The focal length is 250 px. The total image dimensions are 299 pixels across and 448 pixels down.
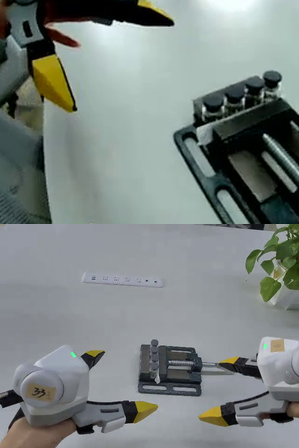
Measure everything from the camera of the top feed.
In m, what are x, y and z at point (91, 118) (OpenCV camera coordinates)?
(-0.079, 0.008, 0.328)

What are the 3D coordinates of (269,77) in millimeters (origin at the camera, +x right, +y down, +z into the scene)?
(114, -34, 213)

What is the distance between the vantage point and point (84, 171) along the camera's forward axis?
0.879 feet

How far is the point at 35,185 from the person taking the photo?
27.9 cm

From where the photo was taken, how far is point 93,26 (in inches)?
22.40

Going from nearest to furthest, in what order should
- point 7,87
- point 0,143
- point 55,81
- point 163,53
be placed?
point 55,81
point 0,143
point 163,53
point 7,87

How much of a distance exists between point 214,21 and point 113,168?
1.159 feet

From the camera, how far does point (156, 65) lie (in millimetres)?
381

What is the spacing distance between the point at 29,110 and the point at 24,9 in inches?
66.08

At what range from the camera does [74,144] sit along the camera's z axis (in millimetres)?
300

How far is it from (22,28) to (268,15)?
1.509ft

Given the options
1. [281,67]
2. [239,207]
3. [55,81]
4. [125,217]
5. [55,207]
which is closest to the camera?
[55,81]

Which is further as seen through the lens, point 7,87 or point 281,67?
point 7,87

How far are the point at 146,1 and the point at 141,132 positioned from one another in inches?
5.95

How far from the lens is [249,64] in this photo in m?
0.34

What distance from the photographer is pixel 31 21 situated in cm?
18.8

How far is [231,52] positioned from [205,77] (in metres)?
0.08

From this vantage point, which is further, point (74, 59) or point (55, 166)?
point (74, 59)

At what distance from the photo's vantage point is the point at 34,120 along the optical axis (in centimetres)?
157.5

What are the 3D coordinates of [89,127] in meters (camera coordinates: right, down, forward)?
(-0.080, 0.020, 0.316)

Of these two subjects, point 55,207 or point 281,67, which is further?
point 281,67

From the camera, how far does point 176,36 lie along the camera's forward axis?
0.44 metres

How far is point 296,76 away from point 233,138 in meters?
0.18
